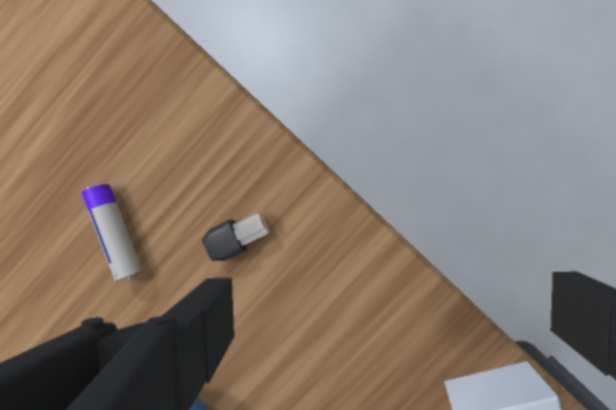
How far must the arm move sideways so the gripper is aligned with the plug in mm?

70 millimetres left

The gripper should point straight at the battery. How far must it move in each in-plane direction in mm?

133 millimetres left; 11 millimetres up

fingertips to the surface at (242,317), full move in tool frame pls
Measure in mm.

69 millimetres left; 36 millimetres down; 89 millimetres forward

